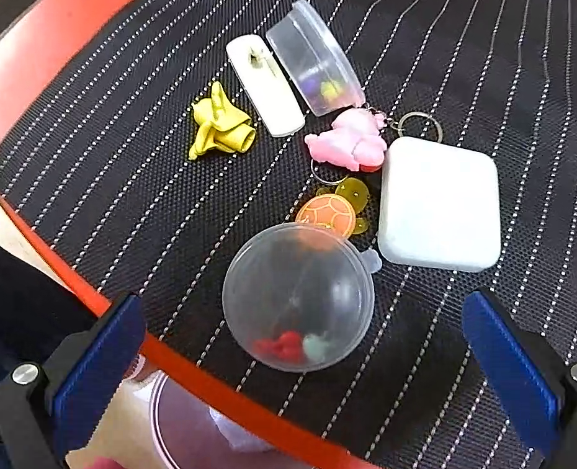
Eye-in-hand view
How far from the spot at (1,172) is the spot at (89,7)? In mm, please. Close to 157 millimeters.
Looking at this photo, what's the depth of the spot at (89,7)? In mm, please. Roughly 247 millimeters from the viewpoint.
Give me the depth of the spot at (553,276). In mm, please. Roughly 156 millimeters from the viewpoint.
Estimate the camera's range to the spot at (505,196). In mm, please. Roughly 171 millimeters from the viewpoint.
